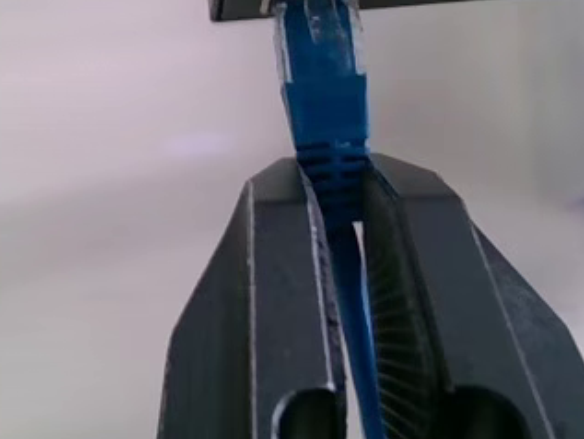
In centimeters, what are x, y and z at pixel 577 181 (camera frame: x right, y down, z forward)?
(6.1, -0.8, 16.2)

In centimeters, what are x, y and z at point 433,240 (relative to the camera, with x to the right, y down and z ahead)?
(1.4, 0.2, 7.5)

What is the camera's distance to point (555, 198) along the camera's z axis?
0.163 meters

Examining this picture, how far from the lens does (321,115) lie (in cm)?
9.1

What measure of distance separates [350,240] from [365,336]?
0.039ft

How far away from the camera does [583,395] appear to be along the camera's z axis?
6.6 centimetres

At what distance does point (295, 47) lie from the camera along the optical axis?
0.089m

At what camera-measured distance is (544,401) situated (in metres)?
0.064

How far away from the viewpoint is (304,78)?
9.0cm

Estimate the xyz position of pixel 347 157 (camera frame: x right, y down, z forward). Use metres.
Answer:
(0.007, -0.008, 0.093)

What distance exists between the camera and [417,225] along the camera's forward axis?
0.252 ft

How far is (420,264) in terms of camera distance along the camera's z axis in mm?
71

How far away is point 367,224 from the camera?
0.089 metres
